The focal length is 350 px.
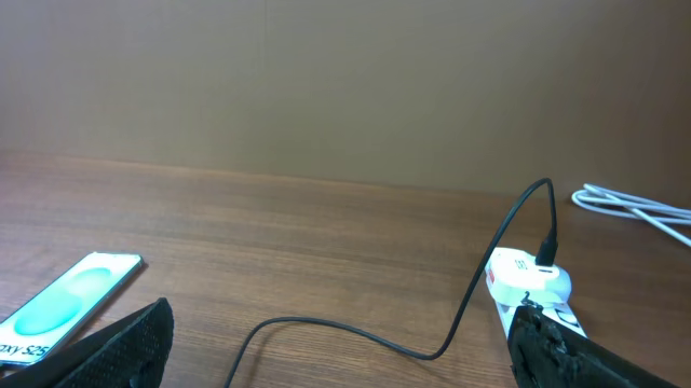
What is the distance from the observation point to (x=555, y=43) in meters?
0.510

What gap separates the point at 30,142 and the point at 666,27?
1114 mm

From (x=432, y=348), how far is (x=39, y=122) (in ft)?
2.683

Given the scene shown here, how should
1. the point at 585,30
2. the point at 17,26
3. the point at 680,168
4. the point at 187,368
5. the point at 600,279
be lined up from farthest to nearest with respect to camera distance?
the point at 17,26, the point at 680,168, the point at 585,30, the point at 600,279, the point at 187,368

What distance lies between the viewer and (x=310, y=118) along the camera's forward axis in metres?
0.606

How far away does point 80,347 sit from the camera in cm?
6.6

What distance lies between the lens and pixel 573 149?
0.573m

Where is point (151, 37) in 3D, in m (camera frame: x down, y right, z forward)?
(-0.261, -0.318, 0.580)

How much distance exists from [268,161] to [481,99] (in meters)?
0.382

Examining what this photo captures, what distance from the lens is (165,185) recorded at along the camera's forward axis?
1.957 feet

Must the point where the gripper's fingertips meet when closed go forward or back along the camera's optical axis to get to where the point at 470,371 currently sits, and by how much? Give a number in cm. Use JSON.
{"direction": "forward", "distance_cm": 19.9}

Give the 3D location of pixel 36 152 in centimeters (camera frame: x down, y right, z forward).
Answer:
(-8.4, -62.8, 71.2)

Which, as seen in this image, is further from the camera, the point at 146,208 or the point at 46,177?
the point at 46,177

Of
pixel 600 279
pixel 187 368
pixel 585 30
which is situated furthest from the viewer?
pixel 585 30

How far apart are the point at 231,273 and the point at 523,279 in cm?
30.2

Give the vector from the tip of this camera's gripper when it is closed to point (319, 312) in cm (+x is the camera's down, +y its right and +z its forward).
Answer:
(8.4, -2.3, 25.3)

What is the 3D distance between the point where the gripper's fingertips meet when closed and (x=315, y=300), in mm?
281

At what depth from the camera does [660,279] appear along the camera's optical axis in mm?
418

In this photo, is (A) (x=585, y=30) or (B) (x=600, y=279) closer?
(B) (x=600, y=279)

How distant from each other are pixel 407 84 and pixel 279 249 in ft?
1.081

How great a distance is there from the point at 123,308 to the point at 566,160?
0.660 m

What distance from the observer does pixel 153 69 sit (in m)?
0.605

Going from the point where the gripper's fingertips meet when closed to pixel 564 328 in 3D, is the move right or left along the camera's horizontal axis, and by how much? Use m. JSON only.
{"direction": "right", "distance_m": 0.050}

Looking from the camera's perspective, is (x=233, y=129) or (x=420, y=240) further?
(x=233, y=129)

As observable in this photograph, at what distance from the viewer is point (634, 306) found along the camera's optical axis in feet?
1.224

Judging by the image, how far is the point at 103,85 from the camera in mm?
630

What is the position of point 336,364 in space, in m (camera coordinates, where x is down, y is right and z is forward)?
(0.145, -0.005, 0.295)
